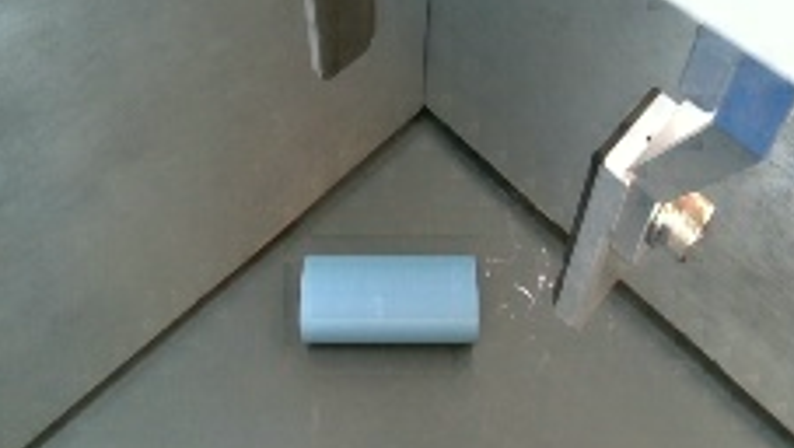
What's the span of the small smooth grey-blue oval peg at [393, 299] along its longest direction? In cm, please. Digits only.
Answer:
10.0
